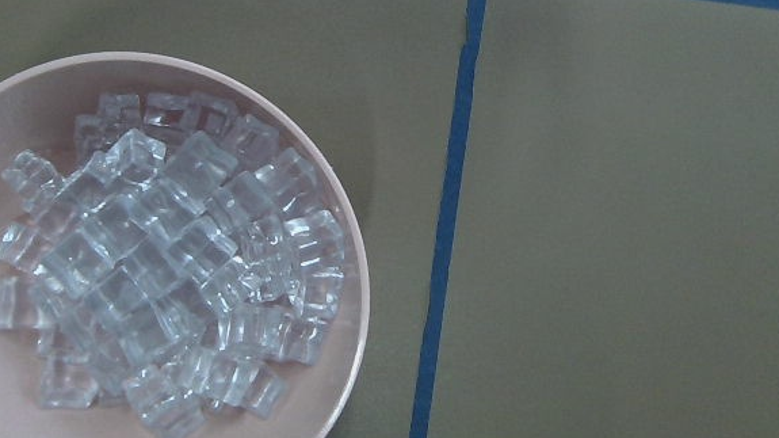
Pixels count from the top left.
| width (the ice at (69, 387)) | 2.7 cm. |
